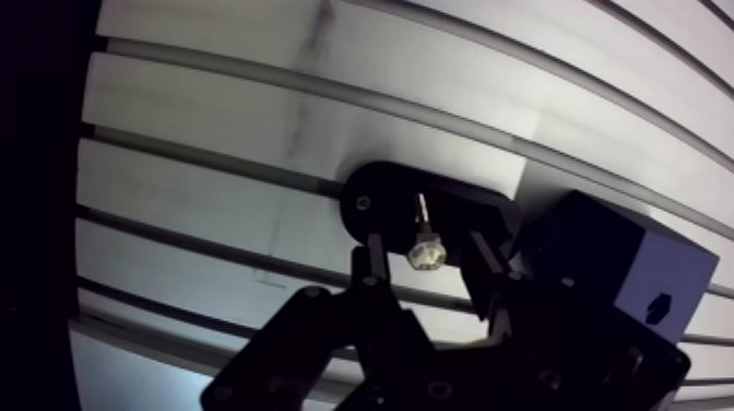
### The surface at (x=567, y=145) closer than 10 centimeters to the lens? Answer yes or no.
No.

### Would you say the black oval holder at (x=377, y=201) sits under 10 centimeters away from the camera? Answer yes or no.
No.

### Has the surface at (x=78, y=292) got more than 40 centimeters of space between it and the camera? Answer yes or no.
No.

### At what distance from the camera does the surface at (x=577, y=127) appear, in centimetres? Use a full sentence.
Looking through the camera, the surface at (x=577, y=127) is about 21.2 centimeters away.

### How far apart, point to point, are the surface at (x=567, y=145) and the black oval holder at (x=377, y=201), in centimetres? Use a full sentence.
The distance separating the surface at (x=567, y=145) and the black oval holder at (x=377, y=201) is roughly 11.5 centimeters.

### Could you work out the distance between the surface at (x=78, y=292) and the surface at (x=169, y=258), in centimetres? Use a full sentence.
Measured in 3D, the distance from the surface at (x=78, y=292) to the surface at (x=169, y=258) is 8.1 centimeters.

